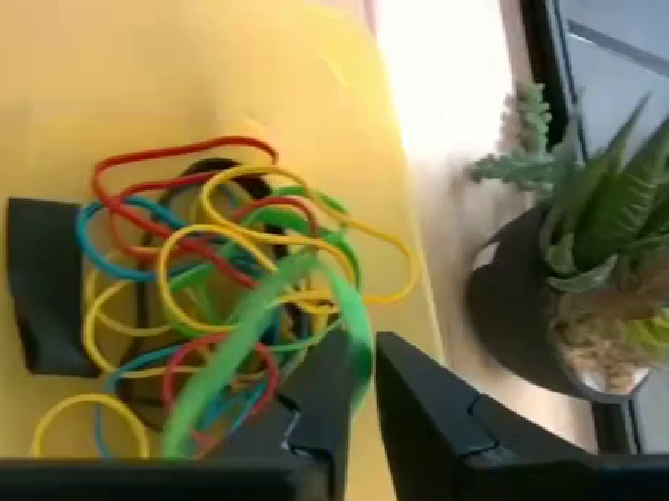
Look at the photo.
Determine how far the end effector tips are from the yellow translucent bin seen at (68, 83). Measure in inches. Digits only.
5.8

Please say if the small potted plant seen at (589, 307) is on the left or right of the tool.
right

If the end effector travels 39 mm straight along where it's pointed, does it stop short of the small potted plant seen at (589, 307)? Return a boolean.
true

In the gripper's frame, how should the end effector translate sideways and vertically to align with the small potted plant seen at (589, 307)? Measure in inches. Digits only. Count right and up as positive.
[3.6, -1.0]

